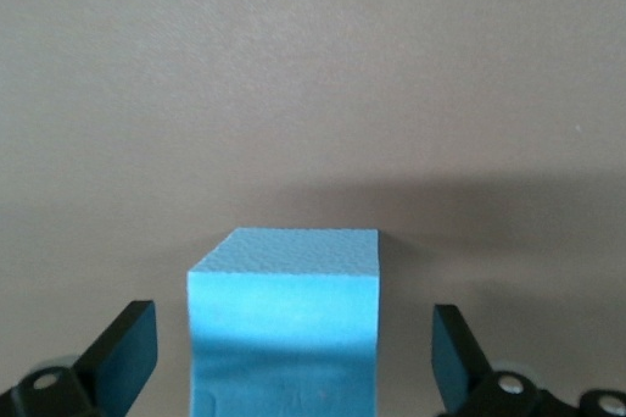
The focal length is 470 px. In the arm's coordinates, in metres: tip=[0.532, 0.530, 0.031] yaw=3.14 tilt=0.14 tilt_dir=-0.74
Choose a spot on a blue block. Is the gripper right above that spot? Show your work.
Blue block: at (284, 274)
Going straight down, the gripper lands at: (298, 313)
Error right in the image ≈ 0.000 m
Error up in the image ≈ 0.021 m
Image right, in the arm's axes = (cos(yaw), sin(yaw)) = (cos(3.14), sin(3.14)) = (-1.000, 0.002)
Image up, in the arm's axes = (-sin(yaw), cos(yaw)) = (-0.002, -1.000)
Move = error right × image right + error up × image up = 0.000 × (-1.000, 0.002) + 0.021 × (-0.002, -1.000) = (0.000, -0.021) m
New position = tip + move = (0.532, 0.530) + (0.000, -0.021) = (0.532, 0.509) m
Length of the move = √(0.000² + (-0.021)²) = 0.021 m
Lined up (within 0.02 m)? 0.021 ≥ 0.02, so no
